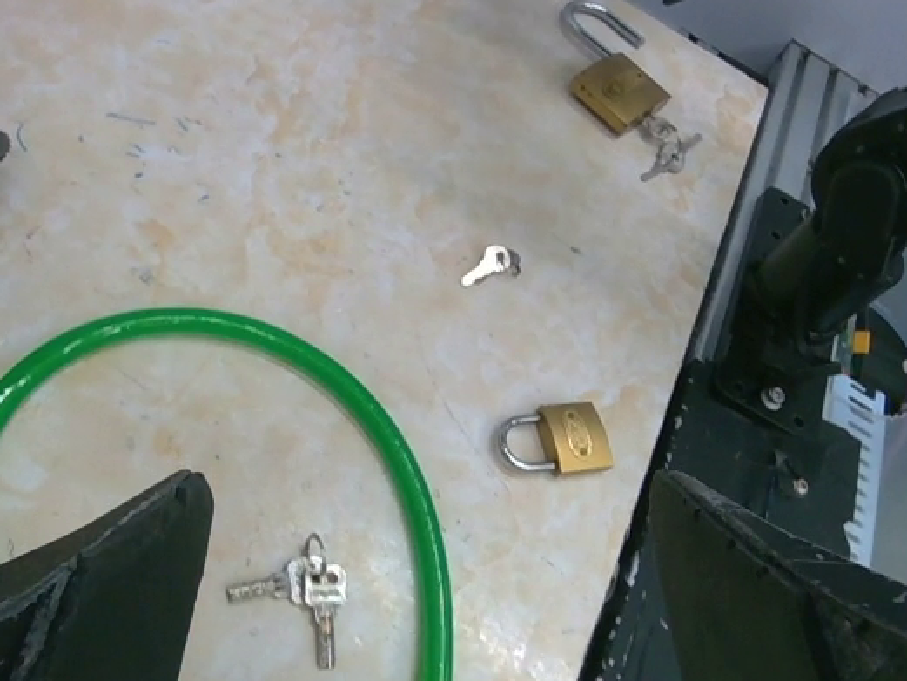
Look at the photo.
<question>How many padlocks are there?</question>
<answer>There are two padlocks.</answer>
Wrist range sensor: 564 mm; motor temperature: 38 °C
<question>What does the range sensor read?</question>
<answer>564 mm</answer>
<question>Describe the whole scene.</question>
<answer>Brass padlocks and some keys are spread over a pale, marbled surface, with a curved green tube among them. Dark gripper fingers reach in from the lower left and lower right. Along the right side there is a metal rail and some black equipment.</answer>
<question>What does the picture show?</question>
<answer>It shows a robot gripper's view of a mottled beige tabletop with locks, keys and a green hose on it.</answer>
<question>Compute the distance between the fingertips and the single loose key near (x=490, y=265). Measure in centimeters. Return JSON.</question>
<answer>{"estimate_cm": 29.4}</answer>
